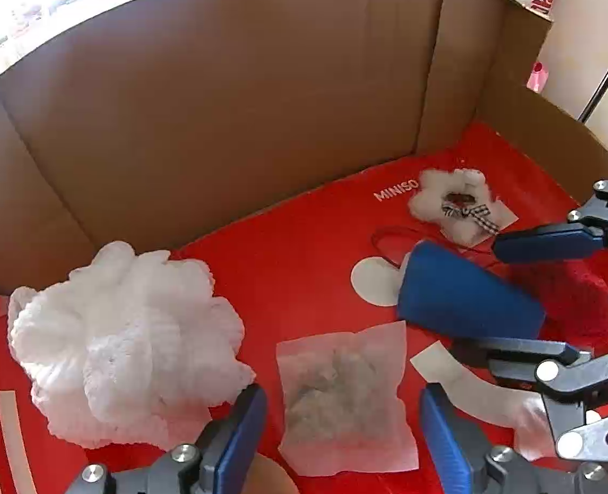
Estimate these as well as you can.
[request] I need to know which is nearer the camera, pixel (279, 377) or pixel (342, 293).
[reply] Pixel (279, 377).
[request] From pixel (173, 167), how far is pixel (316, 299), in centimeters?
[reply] About 10 cm.
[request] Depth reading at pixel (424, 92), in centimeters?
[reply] About 19 cm.
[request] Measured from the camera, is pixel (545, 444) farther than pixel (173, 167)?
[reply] No.
